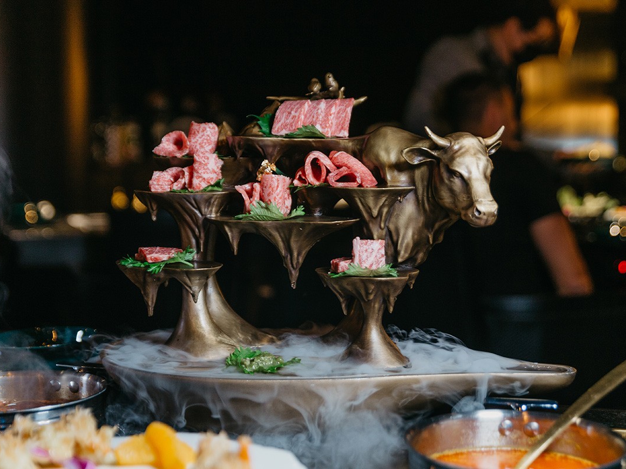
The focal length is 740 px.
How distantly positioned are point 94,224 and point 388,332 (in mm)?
3070

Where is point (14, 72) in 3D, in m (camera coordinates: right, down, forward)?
(-2.02, -1.10, 5.04)

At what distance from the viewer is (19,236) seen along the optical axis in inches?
144

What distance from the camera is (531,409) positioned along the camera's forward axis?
1062 millimetres

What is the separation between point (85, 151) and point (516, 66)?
151 inches

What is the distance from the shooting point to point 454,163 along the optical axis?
114cm

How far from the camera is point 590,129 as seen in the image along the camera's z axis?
7.83 metres

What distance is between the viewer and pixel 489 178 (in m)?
1.17

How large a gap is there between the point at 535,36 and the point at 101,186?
13.6 ft

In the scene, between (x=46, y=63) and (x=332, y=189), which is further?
(x=46, y=63)

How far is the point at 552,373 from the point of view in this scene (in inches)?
44.1

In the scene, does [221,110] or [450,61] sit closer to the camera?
[450,61]

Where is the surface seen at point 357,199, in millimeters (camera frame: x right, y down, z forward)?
(70, -55, 1158)

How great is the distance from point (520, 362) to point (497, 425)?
0.23 meters

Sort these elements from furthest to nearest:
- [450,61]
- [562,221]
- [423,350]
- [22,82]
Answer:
1. [22,82]
2. [450,61]
3. [562,221]
4. [423,350]

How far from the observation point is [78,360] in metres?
1.36

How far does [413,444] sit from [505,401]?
0.69 feet

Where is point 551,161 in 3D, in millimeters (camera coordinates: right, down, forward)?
(1696, -519, 5220)

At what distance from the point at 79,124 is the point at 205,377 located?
18.4 feet

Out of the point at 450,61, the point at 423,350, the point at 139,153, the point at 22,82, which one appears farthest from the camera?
the point at 139,153

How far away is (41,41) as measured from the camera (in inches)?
217

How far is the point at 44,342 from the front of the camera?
139cm

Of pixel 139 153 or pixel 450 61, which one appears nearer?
pixel 450 61
